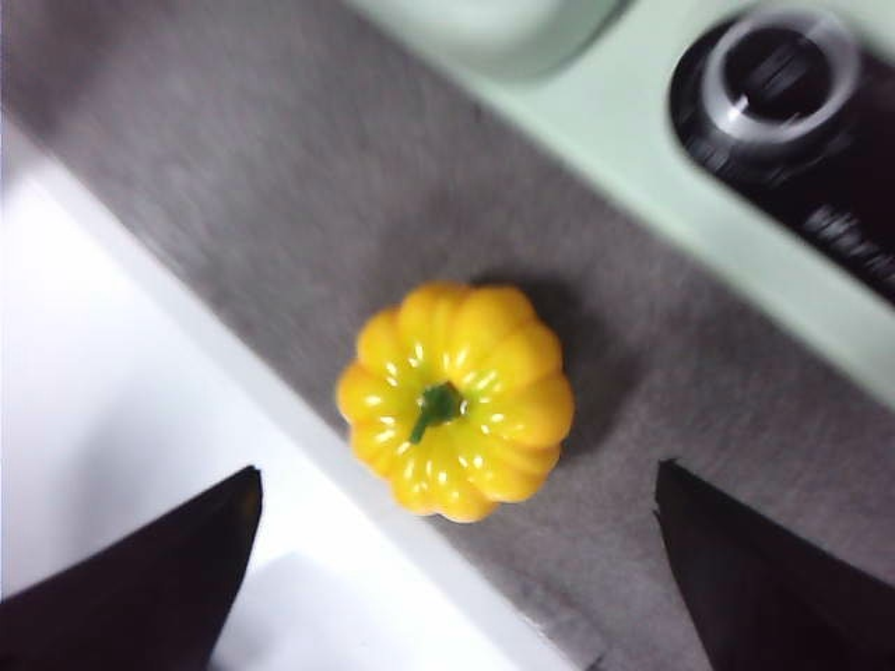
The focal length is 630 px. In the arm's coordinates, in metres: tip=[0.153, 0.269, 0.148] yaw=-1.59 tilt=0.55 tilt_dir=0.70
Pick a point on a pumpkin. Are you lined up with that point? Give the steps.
Pumpkin: at (456, 400)
Going straight down, the gripper lands at: (553, 437)
Offset right in the picture ≈ -0.029 m
Offset up in the picture ≈ 0.011 m
Picture right, in the arm's axes = (cos(yaw), sin(yaw)) = (cos(-1.59), sin(-1.59)) = (-0.019, -1.000)
Picture up, in the arm's axes = (-sin(yaw), cos(yaw)) = (1.000, -0.019)
Move = offset right × picture right + offset up × picture up = -0.029 × (-0.019, -1.000) + 0.011 × (1.000, -0.019) = (0.012, 0.029) m
New position = tip + move = (0.153, 0.269) + (0.012, 0.029) = (0.165, 0.298) m
Distance to move = √(0.012² + 0.029²) = 0.031 m
Lined up (within 0.02 m)? 0.031 ≥ 0.02, so no
